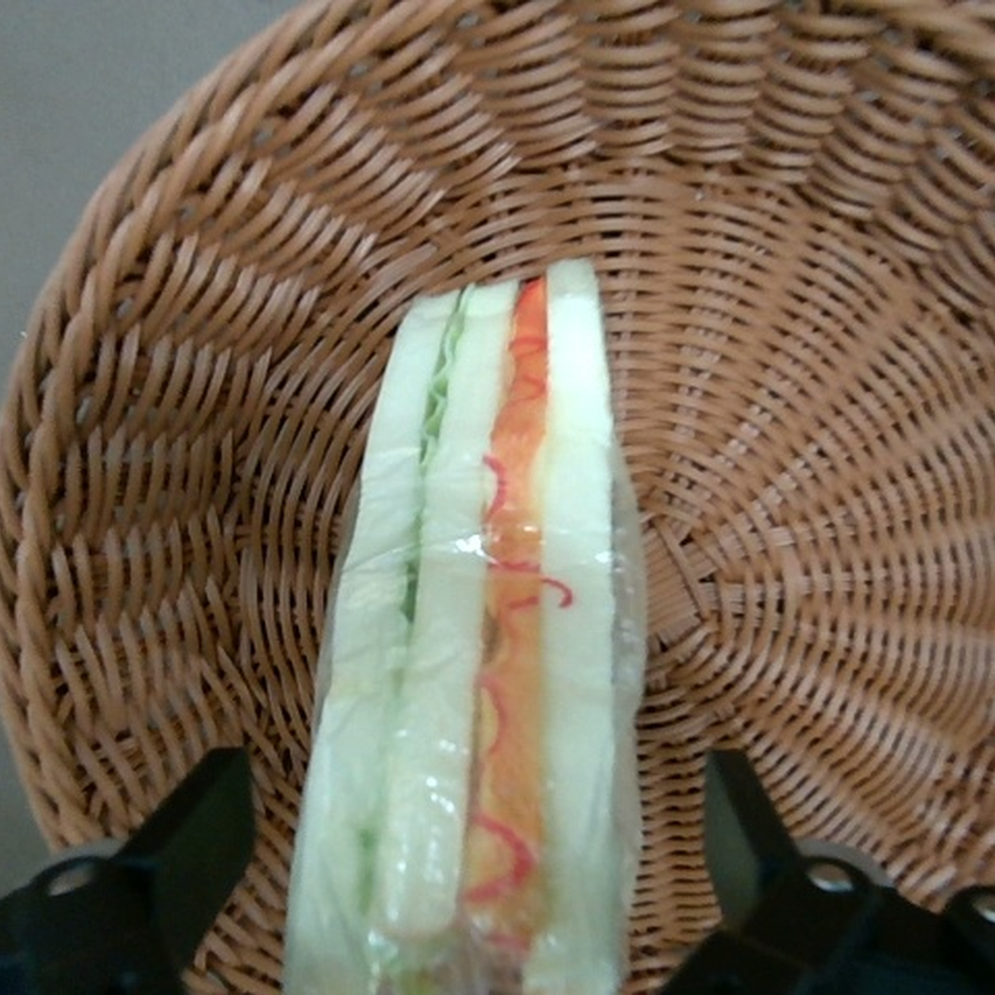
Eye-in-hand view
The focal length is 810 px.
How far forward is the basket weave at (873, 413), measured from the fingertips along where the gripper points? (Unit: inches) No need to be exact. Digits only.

2

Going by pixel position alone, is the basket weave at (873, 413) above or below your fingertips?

above

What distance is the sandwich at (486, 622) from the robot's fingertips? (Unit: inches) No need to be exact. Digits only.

2

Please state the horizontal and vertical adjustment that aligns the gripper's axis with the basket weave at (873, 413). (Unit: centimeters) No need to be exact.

10 to the right, then 7 up

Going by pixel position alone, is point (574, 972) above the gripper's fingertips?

no

